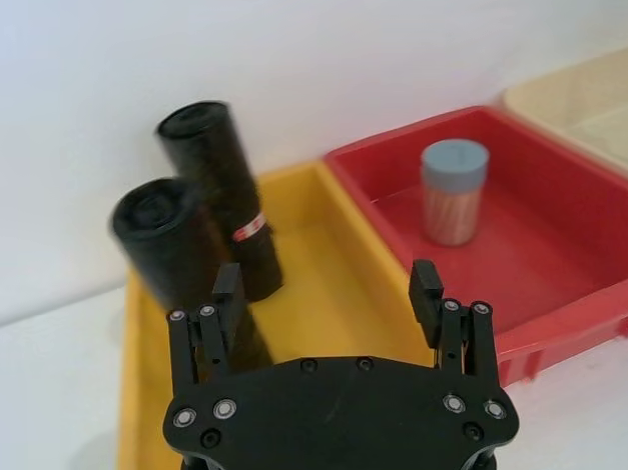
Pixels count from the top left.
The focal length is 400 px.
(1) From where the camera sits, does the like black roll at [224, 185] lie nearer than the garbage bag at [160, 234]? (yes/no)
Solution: No
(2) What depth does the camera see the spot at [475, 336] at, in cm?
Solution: 13.9 cm
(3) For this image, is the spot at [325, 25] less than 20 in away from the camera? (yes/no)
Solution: Yes
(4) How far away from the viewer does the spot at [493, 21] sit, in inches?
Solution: 14.7 in
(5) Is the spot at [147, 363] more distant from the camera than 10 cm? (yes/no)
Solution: Yes
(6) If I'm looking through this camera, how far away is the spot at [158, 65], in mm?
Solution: 288 mm
